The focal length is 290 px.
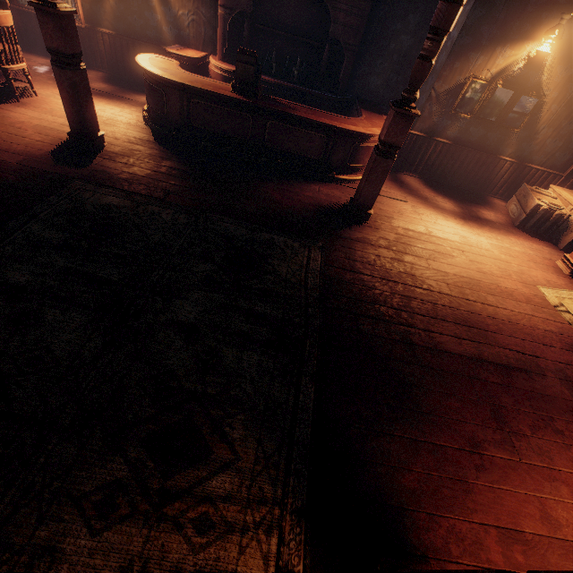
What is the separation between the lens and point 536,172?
6465 mm

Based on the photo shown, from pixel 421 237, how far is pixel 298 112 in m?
2.99

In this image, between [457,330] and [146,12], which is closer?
[457,330]

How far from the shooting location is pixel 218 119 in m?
5.08

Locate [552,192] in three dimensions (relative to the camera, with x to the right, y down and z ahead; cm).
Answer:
(569, -200, 612)

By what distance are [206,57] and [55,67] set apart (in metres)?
4.10

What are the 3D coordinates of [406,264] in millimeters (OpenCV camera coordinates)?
(1755, -320, 4176)

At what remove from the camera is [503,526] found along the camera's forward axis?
210 cm

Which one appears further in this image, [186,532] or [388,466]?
[388,466]

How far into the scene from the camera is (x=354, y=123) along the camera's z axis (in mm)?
5242

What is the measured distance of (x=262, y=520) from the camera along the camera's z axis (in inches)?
70.7

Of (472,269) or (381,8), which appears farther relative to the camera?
(381,8)

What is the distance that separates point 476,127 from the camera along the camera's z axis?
238 inches

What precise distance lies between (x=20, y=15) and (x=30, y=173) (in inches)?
246

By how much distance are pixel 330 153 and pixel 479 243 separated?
3.13m

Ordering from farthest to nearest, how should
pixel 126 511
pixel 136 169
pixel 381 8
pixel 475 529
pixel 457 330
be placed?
pixel 381 8, pixel 136 169, pixel 457 330, pixel 475 529, pixel 126 511

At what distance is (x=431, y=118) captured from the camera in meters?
6.04

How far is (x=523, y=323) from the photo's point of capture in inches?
150

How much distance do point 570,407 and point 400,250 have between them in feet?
8.56

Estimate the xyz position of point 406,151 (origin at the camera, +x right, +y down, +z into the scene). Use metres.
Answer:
(2.73, -3.05, 6.49)

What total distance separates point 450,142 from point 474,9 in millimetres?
2138

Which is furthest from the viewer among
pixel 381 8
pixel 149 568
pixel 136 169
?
pixel 381 8

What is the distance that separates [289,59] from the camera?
660 centimetres
